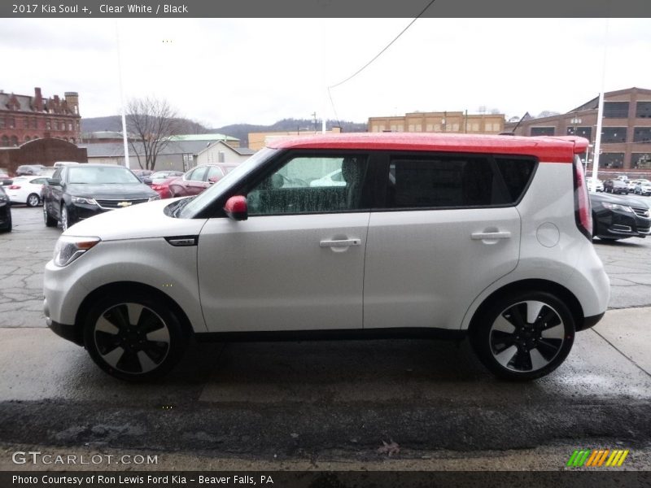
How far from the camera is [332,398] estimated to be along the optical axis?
3.30m

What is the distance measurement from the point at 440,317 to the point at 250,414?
1463 mm

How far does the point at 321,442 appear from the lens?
2.80m

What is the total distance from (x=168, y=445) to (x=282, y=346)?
1.55 meters

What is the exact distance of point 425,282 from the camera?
3.29 m

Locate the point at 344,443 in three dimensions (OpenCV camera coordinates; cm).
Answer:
(11, 117, 278)

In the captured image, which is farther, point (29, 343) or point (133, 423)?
point (29, 343)

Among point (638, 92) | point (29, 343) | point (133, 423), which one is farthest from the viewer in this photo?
point (638, 92)

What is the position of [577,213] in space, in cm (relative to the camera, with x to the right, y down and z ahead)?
(176, -21, 330)

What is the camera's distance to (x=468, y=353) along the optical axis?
4.07 meters

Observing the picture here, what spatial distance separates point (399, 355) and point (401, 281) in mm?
999

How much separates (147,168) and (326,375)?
200 feet

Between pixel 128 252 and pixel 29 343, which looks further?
pixel 29 343

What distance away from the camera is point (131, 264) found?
320 cm

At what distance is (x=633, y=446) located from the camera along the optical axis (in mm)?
2801

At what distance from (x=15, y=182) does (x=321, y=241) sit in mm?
21944

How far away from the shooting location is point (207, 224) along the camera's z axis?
3.25m

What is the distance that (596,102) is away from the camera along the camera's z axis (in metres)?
47.2

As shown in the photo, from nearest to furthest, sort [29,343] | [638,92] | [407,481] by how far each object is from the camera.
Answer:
[407,481] < [29,343] < [638,92]

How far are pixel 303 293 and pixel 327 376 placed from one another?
30.6 inches

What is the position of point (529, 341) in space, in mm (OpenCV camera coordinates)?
(1459, 696, 3391)

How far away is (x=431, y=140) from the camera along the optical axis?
3363 mm

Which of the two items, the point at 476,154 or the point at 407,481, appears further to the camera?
the point at 476,154
